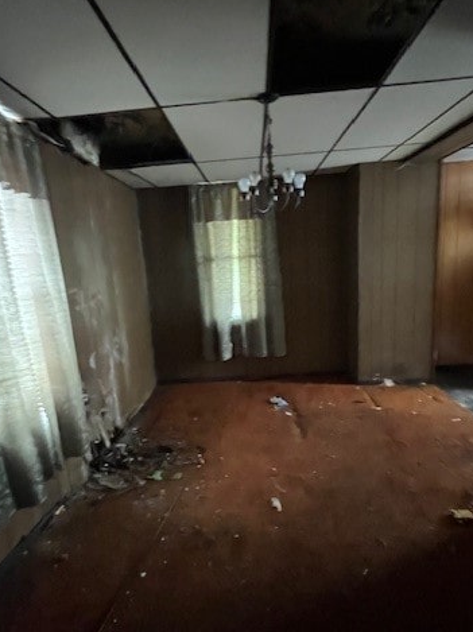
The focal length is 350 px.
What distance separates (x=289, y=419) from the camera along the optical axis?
3211 millimetres

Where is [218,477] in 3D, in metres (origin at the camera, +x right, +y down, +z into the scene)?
(-0.12, 1.13, 2.40)

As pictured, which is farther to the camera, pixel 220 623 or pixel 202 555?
pixel 202 555

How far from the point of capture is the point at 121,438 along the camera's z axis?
306cm

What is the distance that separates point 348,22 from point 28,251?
1.86 m

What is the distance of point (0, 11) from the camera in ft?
3.94

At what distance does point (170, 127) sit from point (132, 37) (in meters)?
0.99

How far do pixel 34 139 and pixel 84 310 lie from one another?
3.76ft

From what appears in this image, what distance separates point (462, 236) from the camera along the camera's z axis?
4.14 meters

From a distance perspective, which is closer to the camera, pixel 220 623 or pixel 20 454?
pixel 220 623

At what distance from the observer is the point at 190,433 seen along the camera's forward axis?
310 centimetres

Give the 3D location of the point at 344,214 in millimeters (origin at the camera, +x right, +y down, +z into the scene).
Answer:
(1262, -1170, 4116)

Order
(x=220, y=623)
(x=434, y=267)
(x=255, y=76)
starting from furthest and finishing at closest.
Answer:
1. (x=434, y=267)
2. (x=255, y=76)
3. (x=220, y=623)

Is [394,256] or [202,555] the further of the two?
[394,256]

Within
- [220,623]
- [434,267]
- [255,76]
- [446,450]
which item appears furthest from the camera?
[434,267]

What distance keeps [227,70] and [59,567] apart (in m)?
2.55

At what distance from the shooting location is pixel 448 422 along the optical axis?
2921 mm

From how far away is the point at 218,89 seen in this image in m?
1.82

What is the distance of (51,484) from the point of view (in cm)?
216

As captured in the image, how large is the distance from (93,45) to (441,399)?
374 centimetres

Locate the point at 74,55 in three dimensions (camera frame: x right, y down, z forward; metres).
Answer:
(-0.65, -1.05, 1.48)

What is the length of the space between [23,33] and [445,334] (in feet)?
15.2

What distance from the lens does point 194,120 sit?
2.22 metres
